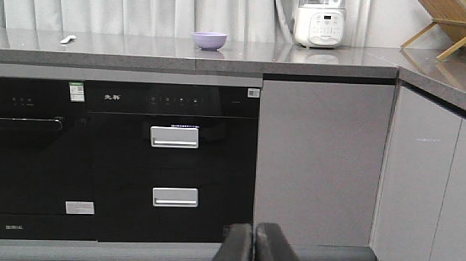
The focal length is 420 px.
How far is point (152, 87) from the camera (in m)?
1.41
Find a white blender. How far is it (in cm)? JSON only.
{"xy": [318, 29], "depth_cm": 175.9}
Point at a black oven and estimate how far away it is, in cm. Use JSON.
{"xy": [140, 162], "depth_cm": 149.9}
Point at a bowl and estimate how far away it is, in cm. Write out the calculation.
Pixel: (208, 40)
Endpoints: (194, 41), (224, 41)
Size in pixels = 224 − 194 = 30 px
Actual size ≈ 11.1 cm
Depth = focal length × actual size / size in pixels = 420 × 11.1 / 30 = 155.4 cm
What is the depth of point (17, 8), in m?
1.89
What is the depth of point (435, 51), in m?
1.89
